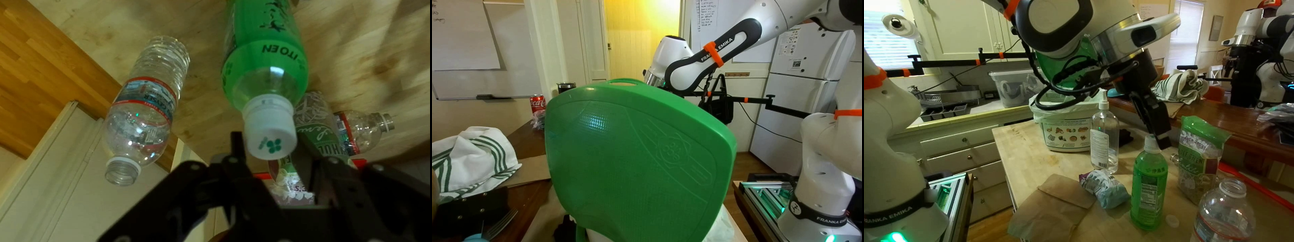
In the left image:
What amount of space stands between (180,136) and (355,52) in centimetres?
30.6

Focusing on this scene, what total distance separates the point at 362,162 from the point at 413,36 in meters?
0.246

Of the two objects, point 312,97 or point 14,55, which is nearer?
point 312,97

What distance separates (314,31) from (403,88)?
16.6 centimetres

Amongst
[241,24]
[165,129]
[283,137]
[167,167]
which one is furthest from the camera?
[167,167]

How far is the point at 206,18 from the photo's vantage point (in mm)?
312

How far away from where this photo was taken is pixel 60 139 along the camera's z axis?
1.562 meters

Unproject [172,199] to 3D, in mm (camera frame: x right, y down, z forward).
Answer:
(-16, 29, 97)

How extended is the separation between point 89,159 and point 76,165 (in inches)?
3.63

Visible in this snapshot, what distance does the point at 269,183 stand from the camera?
1.686 ft

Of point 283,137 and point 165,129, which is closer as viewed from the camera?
point 283,137

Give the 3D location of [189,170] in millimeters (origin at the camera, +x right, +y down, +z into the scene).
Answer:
(-12, 22, 115)

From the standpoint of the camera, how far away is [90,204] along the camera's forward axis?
5.201 ft

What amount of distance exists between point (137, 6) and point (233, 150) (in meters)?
0.248

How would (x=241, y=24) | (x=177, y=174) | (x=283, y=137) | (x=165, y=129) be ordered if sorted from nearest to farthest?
(x=177, y=174) < (x=283, y=137) < (x=241, y=24) < (x=165, y=129)

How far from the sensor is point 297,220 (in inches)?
3.48

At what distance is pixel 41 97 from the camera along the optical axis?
1696 millimetres

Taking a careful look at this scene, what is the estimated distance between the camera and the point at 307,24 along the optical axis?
31.0 centimetres

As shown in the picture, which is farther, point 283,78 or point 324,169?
point 283,78

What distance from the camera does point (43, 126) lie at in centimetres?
190.1

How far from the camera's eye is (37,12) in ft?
4.237

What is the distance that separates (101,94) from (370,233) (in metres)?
1.757

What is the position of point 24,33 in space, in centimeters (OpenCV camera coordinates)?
(-100.1, -46.3, 137.4)
